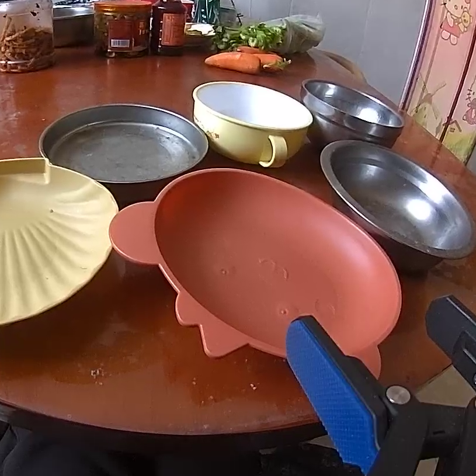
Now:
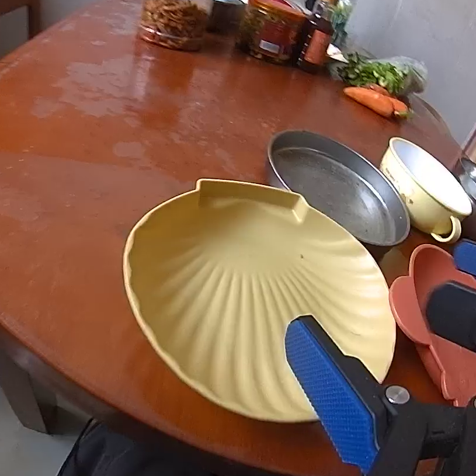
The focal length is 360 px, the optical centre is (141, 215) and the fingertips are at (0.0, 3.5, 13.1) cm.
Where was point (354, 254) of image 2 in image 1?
[95, 196]
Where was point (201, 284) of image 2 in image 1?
out of view
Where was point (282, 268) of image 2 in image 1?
[27, 225]
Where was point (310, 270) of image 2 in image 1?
[55, 221]
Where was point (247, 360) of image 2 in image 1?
out of view
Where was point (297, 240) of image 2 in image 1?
[47, 198]
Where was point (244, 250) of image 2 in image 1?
out of view
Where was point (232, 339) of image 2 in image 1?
out of view
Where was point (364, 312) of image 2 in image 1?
[94, 246]
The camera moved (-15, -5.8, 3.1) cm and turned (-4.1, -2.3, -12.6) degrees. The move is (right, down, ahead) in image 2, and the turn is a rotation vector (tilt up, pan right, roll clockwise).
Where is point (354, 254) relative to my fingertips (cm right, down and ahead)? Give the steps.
In image 1: (95, 196)
Lens distortion: too large to triangulate
Depth by eye ≈ 19.8 cm
Right of the camera ≈ 13.4 cm
Down from the camera ≈ 2.5 cm
Offset = (right, down, depth) − fingertips = (13.4, 2.5, 19.8) − (0.0, 3.5, 13.1) = (13.4, -1.0, 6.7) cm
Would the fingertips close on that exact spot? no
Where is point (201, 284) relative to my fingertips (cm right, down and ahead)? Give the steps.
In image 1: out of view, so can't triangulate
Depth by eye ≈ 18.4 cm
Right of the camera = (x − centre x) × depth ÷ focal length = (201 − 141) × 18.4 ÷ 360 = 3.1 cm
Down from the camera = (y − centre y) × depth ÷ focal length = (284 − 215) × 18.4 ÷ 360 = 3.5 cm
Offset = (right, down, depth) − fingertips = (3.1, 3.5, 18.4) − (0.0, 3.5, 13.1) = (3.1, 0.0, 5.3) cm
Would the fingertips close on that exact spot? no
